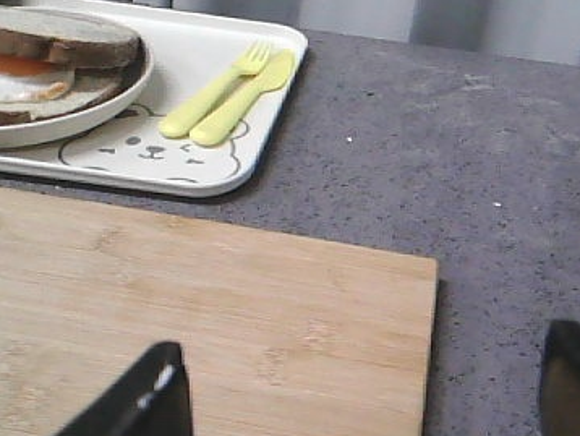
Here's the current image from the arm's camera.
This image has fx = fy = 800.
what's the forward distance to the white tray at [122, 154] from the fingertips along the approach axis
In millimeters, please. 388 mm
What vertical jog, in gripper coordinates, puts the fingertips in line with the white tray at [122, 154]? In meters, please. 0.099 m down
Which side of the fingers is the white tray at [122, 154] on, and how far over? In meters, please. 0.157 m to the left
